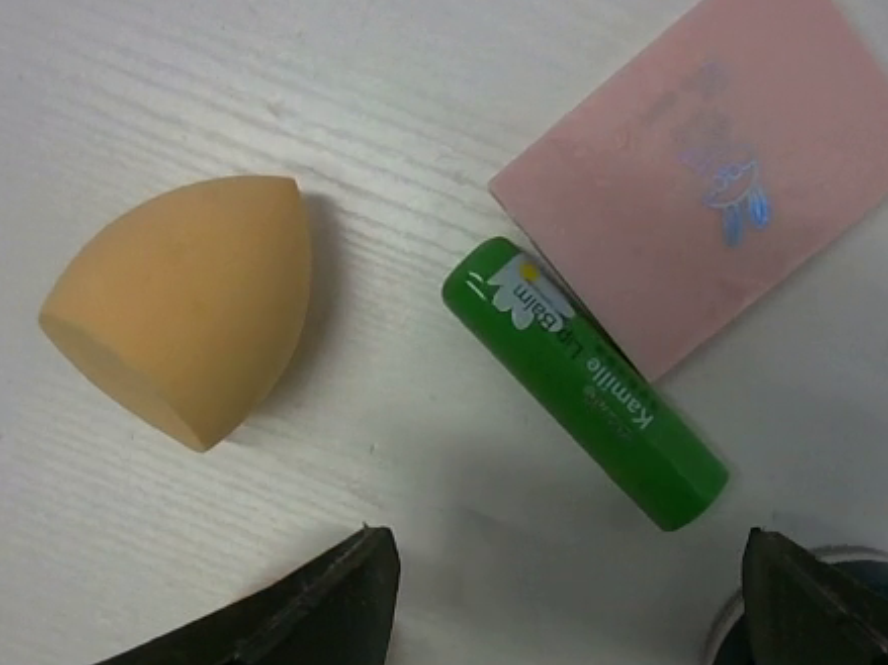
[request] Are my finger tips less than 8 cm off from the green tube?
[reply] Yes
